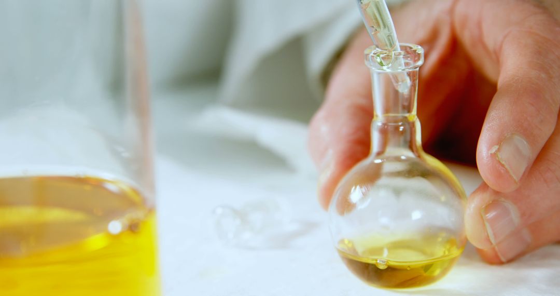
Q1. The flask neck seen at (394, 113) is how far from the camera?
1) 0.661 metres
2) 0.344 metres
A1. 2) 0.344 metres

Q2. Depth of the glass flask seen at (397, 190) from the viewer?
1) 0.162 metres
2) 0.339 metres
A2. 2) 0.339 metres

Q3. Which has the larger distance to the camera, pixel (22, 85) or pixel (546, 76)?
1) pixel (546, 76)
2) pixel (22, 85)
A3. 1) pixel (546, 76)

Q4. What's the z-distance of pixel (64, 113) from the camera?
1) 0.587 metres
2) 0.307 metres
A4. 2) 0.307 metres

Q5. How distant is pixel (64, 113) from the flask neck seen at (394, 113)?
1) 0.199 metres
2) 0.100 metres
A5. 2) 0.100 metres

Q6. Say the depth of pixel (67, 161).
1) 0.312 metres
2) 0.657 metres
3) 1.381 metres
4) 2.904 metres
A6. 1) 0.312 metres

